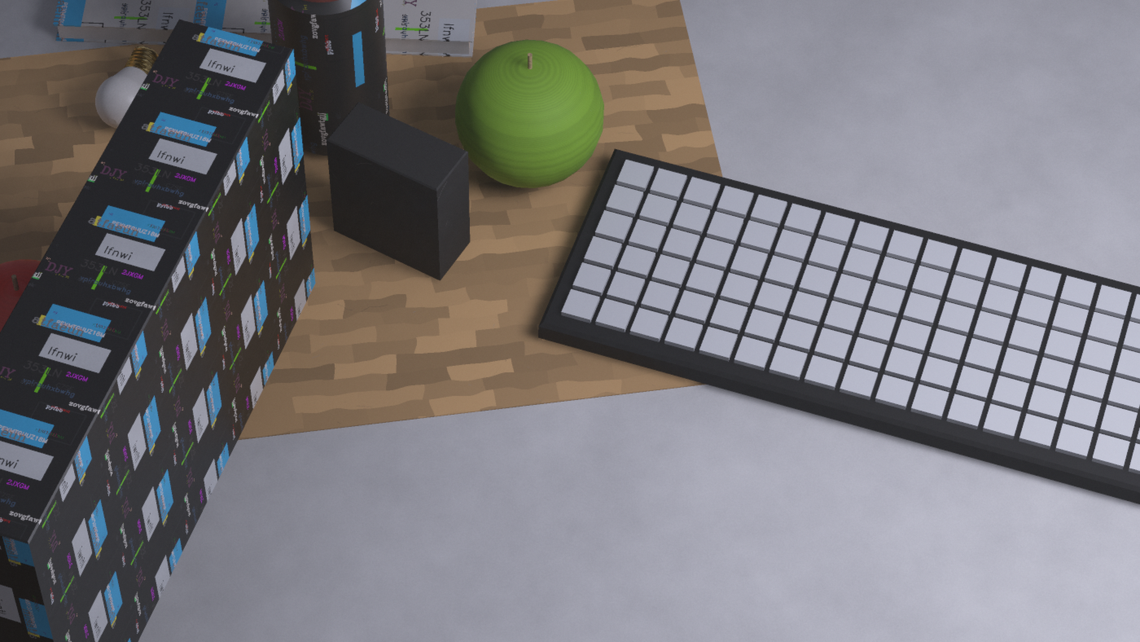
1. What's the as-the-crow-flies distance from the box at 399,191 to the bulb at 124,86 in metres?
roughly 0.19m
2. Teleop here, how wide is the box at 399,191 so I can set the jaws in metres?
roughly 0.08m
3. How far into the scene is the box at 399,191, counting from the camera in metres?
roughly 1.50m
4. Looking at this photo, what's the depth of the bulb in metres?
roughly 1.58m
